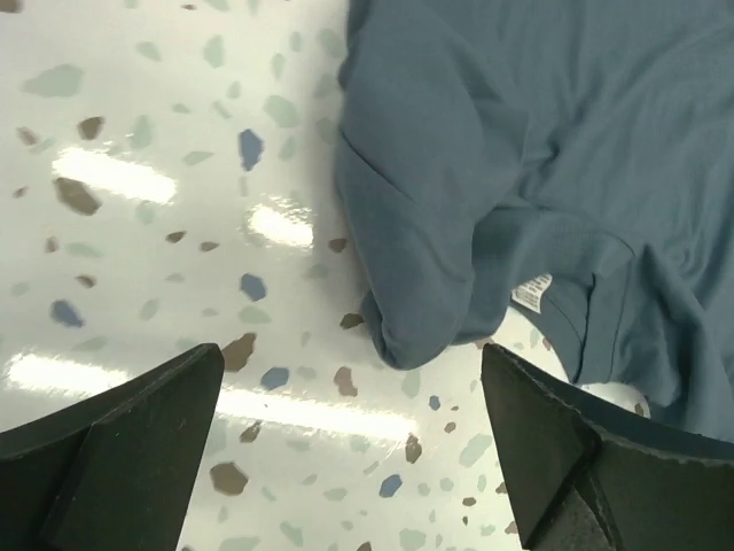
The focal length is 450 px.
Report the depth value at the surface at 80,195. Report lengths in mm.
Estimated at 209 millimeters.

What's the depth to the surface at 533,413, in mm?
Close to 101 millimeters.

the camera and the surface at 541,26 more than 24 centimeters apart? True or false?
true

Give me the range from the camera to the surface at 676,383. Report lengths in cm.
34.1 centimeters from the camera.

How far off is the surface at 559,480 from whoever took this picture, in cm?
Looks like 8.9 centimeters.

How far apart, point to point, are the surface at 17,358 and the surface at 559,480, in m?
They're about 0.229 meters apart.

